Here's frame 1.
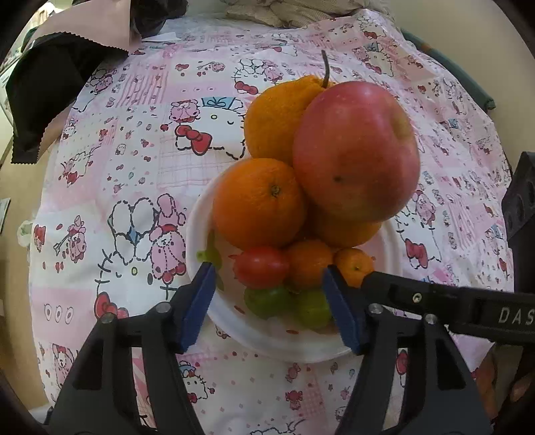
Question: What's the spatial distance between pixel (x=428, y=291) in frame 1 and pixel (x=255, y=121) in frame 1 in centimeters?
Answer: 16.3 cm

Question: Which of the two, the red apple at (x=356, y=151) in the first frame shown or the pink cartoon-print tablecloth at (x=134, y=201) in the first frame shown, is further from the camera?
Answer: the pink cartoon-print tablecloth

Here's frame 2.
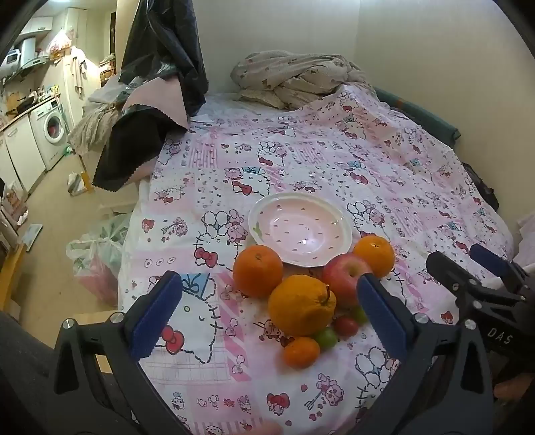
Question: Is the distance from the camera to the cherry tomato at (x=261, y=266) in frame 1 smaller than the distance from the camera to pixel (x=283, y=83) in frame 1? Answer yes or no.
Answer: yes

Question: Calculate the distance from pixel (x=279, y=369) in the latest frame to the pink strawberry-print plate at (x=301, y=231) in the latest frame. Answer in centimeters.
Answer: 26.1 cm

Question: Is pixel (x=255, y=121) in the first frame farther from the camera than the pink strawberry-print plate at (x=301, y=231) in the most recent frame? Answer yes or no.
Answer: no

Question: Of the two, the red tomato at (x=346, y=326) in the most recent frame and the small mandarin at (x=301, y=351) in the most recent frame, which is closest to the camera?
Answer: the small mandarin

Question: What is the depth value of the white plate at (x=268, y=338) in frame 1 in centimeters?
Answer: 12.7 cm

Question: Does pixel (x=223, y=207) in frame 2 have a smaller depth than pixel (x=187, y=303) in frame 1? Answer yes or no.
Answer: no

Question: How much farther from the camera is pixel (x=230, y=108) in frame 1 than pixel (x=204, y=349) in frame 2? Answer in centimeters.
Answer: 4.6 cm

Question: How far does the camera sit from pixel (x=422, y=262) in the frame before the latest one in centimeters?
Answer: 19.9 cm

